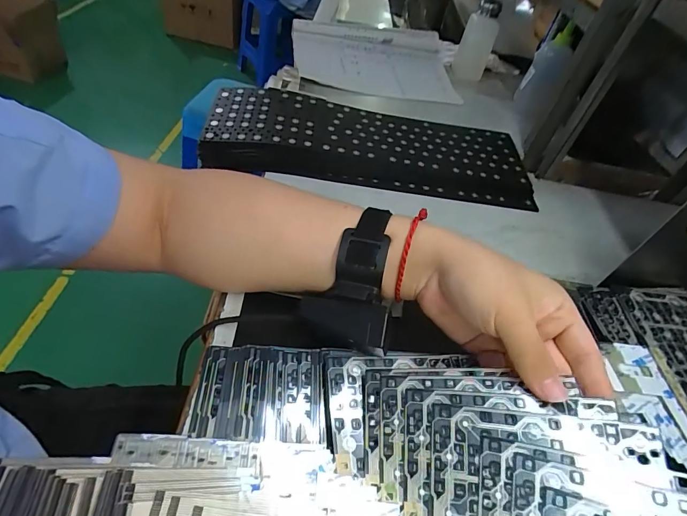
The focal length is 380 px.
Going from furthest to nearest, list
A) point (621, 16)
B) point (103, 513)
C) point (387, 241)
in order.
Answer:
point (621, 16)
point (387, 241)
point (103, 513)

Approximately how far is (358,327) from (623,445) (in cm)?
17.0

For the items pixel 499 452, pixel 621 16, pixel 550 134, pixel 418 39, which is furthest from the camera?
pixel 418 39

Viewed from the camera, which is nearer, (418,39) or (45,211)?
(45,211)

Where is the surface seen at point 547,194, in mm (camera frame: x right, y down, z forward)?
(290, -90, 547)

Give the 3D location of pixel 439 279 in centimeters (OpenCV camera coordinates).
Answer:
(6.7, 1.5, 27.1)

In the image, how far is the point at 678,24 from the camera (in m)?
0.41

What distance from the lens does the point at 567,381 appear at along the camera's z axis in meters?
0.24

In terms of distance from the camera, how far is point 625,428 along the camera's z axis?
217mm

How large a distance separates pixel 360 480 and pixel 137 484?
0.396 feet

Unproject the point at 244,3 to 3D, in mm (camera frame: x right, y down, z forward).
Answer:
(-466, -1195, 1805)

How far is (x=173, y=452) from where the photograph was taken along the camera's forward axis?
22.8 cm

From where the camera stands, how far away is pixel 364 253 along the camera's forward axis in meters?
0.28

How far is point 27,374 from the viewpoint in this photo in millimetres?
485

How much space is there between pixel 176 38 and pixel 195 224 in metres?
2.54

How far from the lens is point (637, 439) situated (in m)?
0.21

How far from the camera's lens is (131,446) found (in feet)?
0.79

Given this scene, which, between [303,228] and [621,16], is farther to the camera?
[621,16]

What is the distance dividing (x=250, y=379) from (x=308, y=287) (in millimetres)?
81

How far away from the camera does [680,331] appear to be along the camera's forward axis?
0.35 metres

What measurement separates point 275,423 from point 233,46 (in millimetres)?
2357

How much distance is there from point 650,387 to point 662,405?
14 millimetres

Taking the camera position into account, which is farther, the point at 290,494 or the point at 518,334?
the point at 518,334
